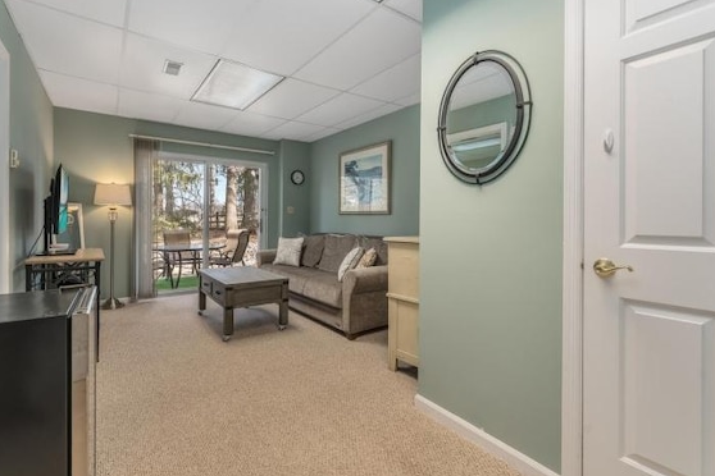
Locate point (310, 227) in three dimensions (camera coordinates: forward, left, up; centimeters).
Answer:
(578, 80, 19)

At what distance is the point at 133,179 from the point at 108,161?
0.35 m

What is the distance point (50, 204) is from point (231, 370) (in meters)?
2.10

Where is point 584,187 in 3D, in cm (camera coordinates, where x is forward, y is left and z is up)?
(138, -88, 20)

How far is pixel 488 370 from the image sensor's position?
1718mm

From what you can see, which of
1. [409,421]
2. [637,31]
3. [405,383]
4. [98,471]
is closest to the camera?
[637,31]

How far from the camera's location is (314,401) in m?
2.13

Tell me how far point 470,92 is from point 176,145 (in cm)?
432

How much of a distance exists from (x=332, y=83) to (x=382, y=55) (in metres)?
0.72

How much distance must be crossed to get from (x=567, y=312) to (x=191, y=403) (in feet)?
6.78

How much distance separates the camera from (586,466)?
140cm

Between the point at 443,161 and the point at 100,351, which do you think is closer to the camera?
the point at 443,161

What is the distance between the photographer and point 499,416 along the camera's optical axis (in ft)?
5.50

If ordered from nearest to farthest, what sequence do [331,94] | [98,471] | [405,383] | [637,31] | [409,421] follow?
[637,31] → [98,471] → [409,421] → [405,383] → [331,94]

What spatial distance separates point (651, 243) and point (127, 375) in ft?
9.92

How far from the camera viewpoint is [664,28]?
3.90ft

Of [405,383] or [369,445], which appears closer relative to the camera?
[369,445]

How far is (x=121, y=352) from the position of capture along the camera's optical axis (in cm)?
276

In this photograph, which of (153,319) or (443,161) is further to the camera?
(153,319)

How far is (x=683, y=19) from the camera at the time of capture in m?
1.16

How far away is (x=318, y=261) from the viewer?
4.65m

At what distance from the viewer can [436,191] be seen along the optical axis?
1968 millimetres

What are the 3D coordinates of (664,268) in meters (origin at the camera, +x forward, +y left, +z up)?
(1.22, -1.04, -0.10)
